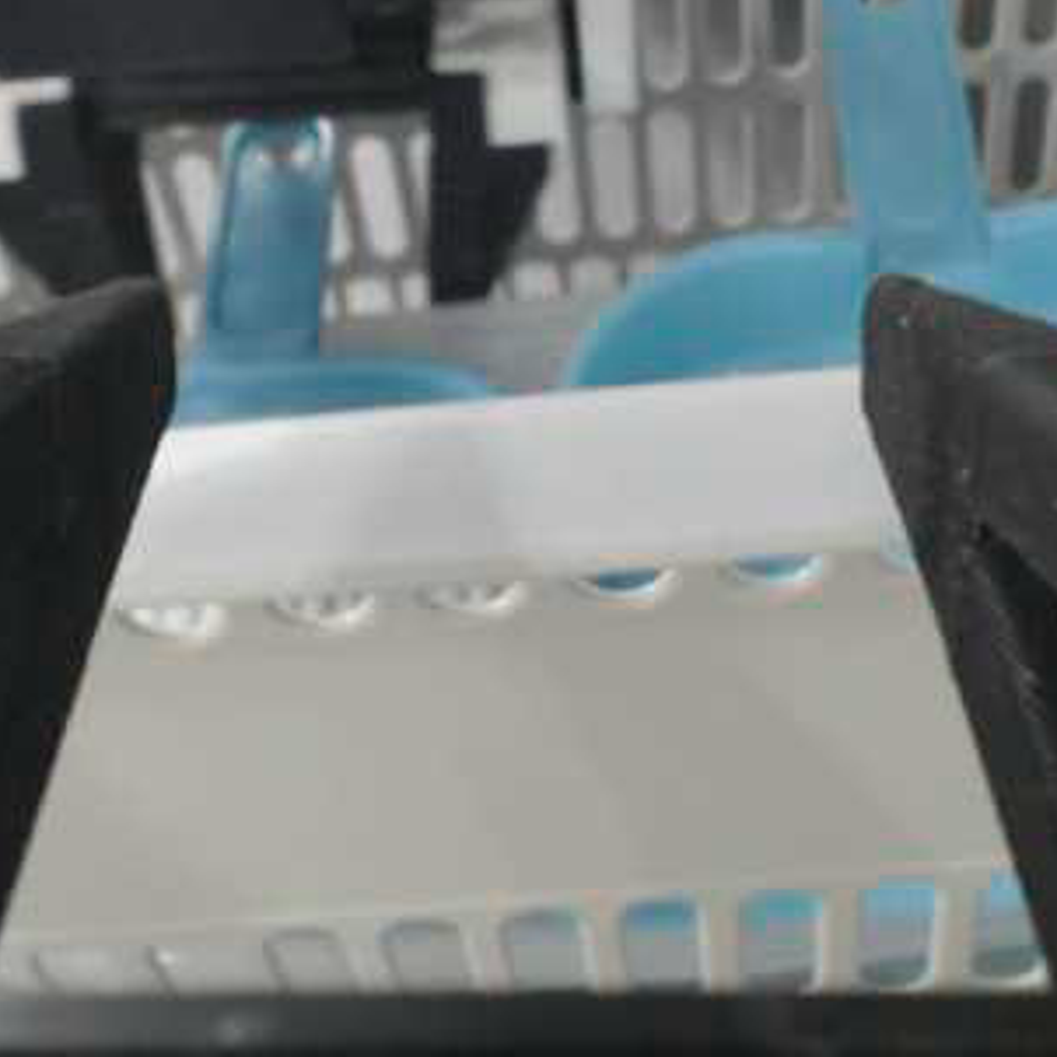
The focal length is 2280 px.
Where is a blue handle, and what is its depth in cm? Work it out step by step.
Position in the image: (894, 78)
Opposite edges: (838, 123), (965, 98)
Apparent span = sqrt((965 - 838)**2 + (123 - 98)**2) = 129 px
Physical span ~ 2.3 cm
Depth = focal length * physical span / apparent span = 2280 * 2.3 / 129 = 40.7 cm
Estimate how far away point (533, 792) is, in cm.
25.0
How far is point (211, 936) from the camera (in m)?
0.271
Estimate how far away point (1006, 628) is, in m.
0.134
